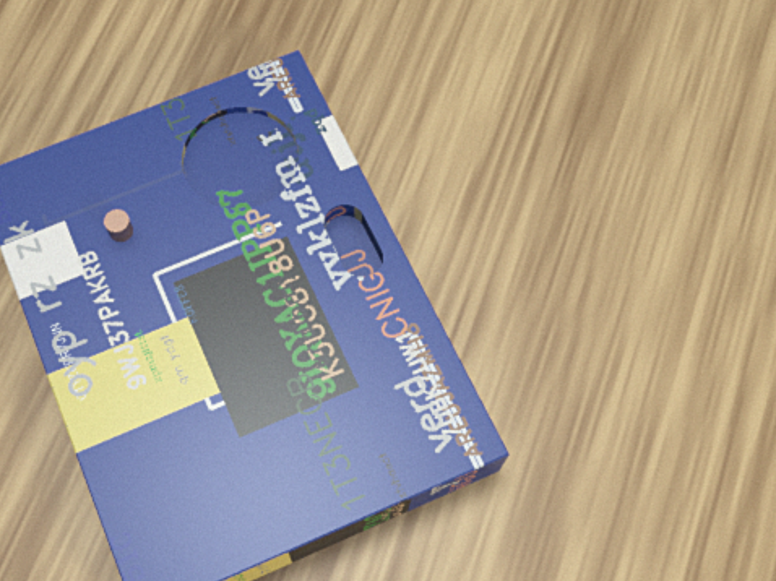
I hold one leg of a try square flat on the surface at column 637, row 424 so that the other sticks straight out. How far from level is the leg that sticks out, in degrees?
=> 90°.
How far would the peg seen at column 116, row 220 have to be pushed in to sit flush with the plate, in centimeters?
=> 0.7 centimeters.
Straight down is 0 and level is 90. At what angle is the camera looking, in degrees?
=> 24°.
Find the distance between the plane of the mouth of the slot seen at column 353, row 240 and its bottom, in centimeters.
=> 0.7 centimeters.
